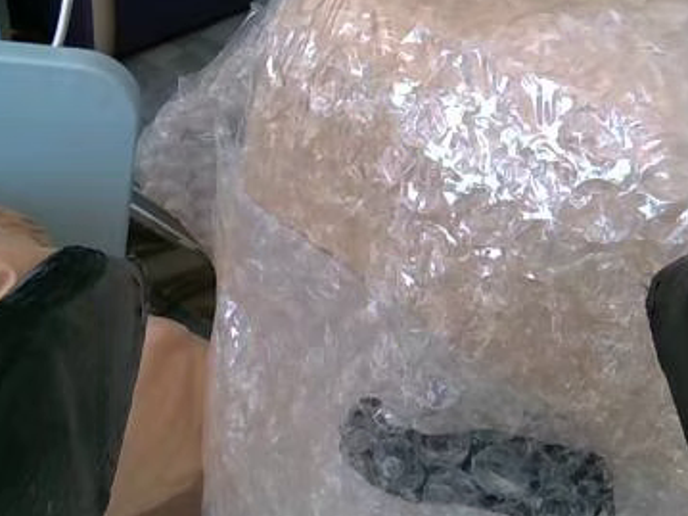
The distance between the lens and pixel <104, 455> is 0.092 meters.
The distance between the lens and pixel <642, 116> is 0.116 meters.
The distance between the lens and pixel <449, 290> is 0.139 meters.
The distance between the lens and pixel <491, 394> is 0.139 meters.
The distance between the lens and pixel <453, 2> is 0.134 meters.
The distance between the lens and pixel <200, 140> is 0.193 meters.
